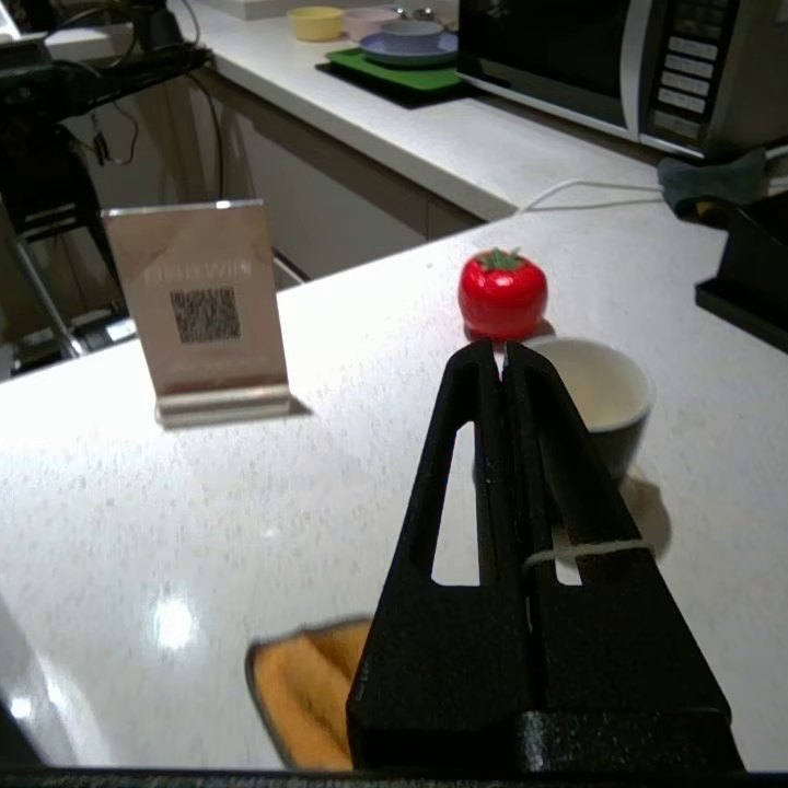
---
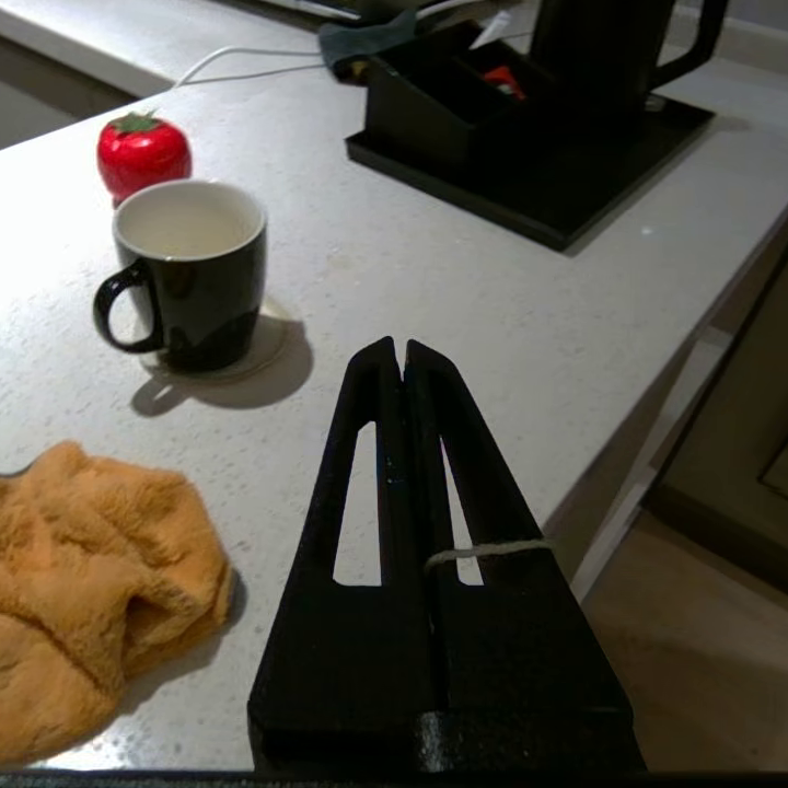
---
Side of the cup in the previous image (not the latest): right.
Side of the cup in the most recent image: left.
